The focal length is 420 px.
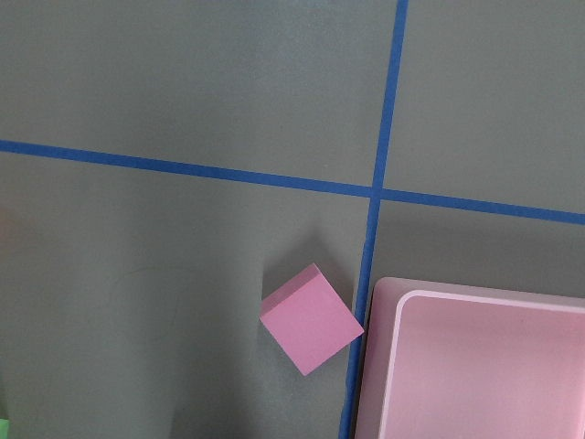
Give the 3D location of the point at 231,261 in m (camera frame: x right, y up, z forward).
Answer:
(-0.056, -0.040, 0.390)

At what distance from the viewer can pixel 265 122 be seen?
38.3 centimetres

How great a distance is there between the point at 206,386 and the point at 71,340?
0.131 m

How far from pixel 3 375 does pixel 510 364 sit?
47.8cm

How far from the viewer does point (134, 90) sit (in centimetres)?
37.8

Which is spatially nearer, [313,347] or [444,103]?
[313,347]

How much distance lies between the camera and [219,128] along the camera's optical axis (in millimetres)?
382

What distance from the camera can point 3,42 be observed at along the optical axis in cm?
37.1

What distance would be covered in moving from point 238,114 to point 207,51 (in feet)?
0.203

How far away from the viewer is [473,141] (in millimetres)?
392

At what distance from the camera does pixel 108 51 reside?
0.375 metres

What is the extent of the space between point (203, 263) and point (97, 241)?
0.098 meters

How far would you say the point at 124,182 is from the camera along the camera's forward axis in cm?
38.2

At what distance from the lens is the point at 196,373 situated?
395 millimetres

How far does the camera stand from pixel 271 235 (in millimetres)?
390

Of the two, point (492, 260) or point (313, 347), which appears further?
point (492, 260)

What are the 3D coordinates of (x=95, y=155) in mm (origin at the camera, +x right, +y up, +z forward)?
(-178, 56, 380)

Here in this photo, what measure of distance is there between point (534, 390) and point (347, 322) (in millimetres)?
220

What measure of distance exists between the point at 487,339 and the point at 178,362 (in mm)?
293

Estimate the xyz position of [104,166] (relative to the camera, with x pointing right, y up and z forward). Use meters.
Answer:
(-0.170, 0.046, 0.381)
